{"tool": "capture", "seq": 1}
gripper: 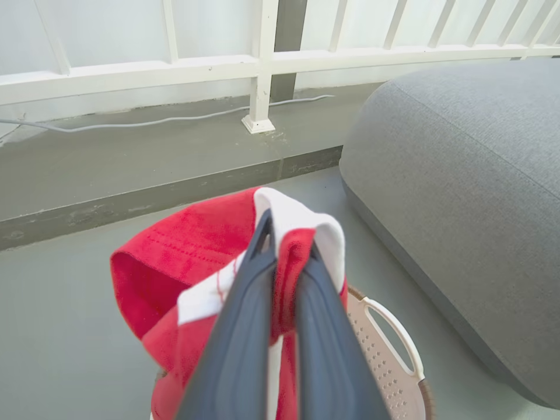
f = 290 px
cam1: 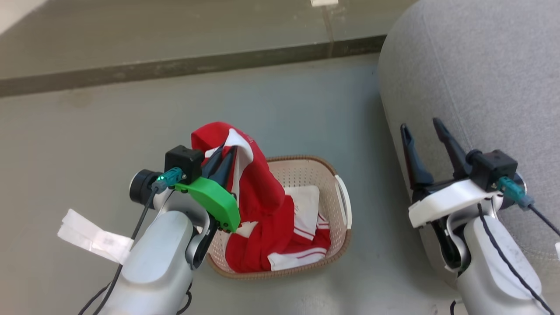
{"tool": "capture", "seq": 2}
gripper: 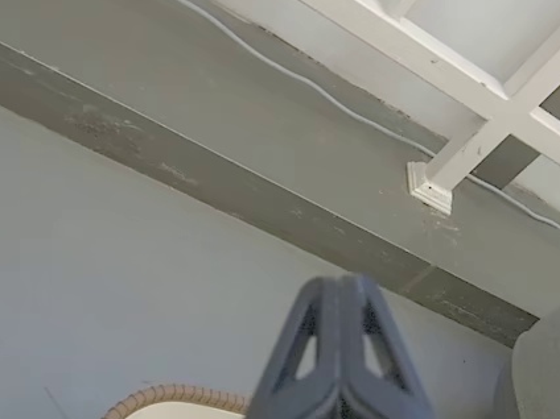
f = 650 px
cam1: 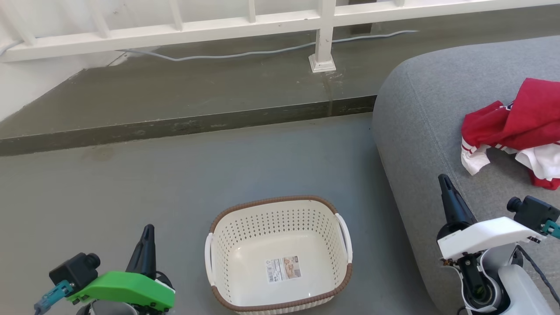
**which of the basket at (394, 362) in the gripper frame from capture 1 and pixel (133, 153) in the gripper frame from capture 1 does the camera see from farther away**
Pixel (133, 153) in the gripper frame from capture 1 is deeper.

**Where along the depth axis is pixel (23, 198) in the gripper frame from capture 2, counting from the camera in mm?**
I'd say 645mm.

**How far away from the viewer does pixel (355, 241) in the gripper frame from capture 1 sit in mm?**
Maybe 638mm.

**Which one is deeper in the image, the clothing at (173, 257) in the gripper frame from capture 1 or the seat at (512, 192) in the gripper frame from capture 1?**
The seat is the more distant one.

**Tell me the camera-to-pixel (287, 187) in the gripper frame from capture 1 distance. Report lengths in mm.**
Roughly 721mm.

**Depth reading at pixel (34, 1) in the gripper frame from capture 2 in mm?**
728mm, roughly.

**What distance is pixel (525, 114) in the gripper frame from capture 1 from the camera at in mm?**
It's about 387mm away.

